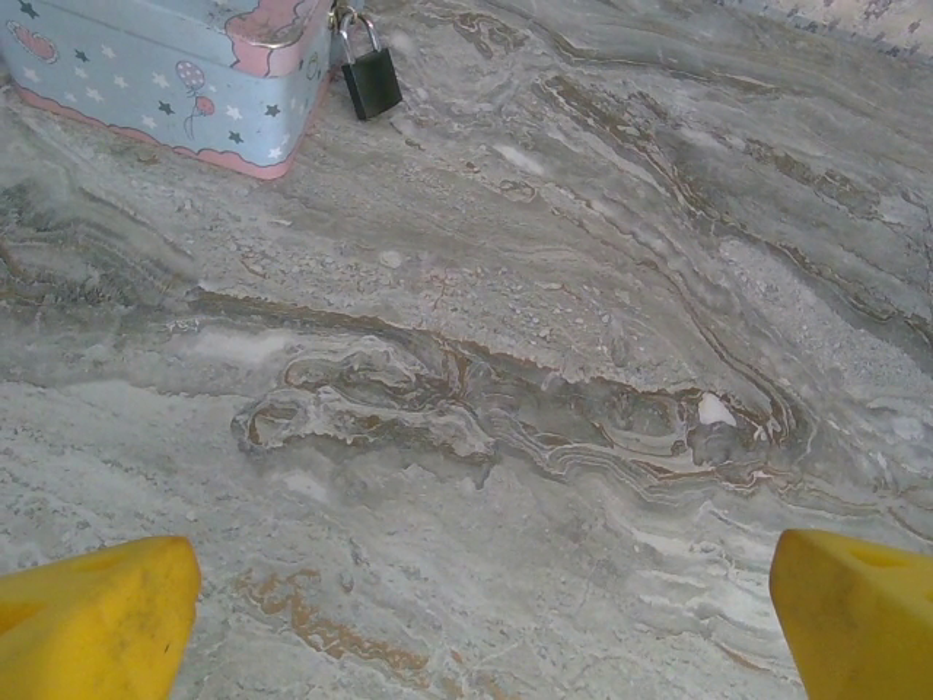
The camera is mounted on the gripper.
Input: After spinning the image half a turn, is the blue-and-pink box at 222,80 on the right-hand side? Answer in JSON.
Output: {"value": "yes"}
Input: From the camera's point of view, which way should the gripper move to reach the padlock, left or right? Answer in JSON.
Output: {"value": "left"}
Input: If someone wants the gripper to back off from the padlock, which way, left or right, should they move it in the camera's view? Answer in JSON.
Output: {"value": "right"}
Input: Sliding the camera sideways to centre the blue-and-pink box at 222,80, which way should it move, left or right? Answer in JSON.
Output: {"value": "left"}
